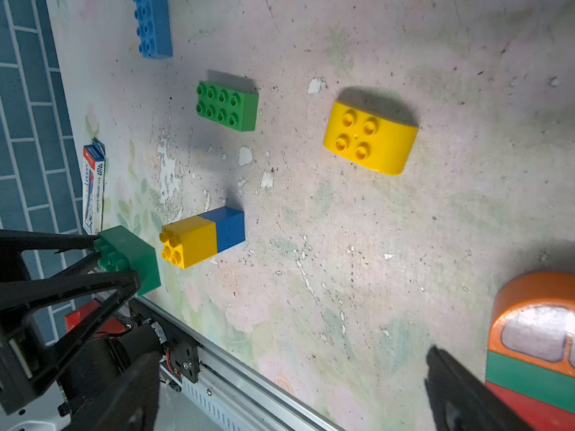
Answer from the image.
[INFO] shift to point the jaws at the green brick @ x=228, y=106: Left: 55mm, then up: 35mm
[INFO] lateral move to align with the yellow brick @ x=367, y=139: Right: 53mm
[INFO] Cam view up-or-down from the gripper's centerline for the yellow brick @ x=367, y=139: Up
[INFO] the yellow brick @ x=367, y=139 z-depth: 197mm
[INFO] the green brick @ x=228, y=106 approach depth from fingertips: 215mm
